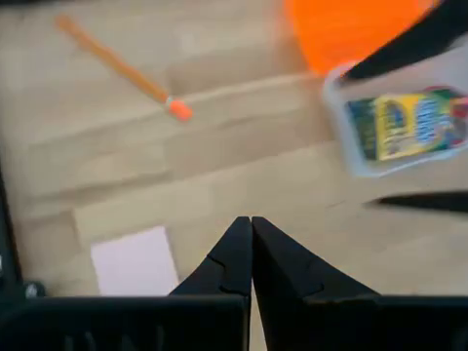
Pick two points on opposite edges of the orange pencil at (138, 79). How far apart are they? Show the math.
True size: about 19.1 cm
Edges: (56, 17), (189, 117)
Size in pixels = sqrt((189 - 56)^2 + (117 - 17)^2) = 166 px
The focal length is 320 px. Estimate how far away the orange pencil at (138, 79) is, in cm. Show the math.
Depth = focal length * true size / size in pixels = 320 * 19.1 / 166 = 36.8 cm
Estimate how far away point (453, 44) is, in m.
0.184
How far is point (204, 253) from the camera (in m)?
0.338
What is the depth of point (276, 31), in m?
0.399
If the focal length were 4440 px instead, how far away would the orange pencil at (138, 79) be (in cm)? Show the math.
Depth = focal length * true size / size in pixels = 4440 * 19.1 / 166 = 510.9 cm
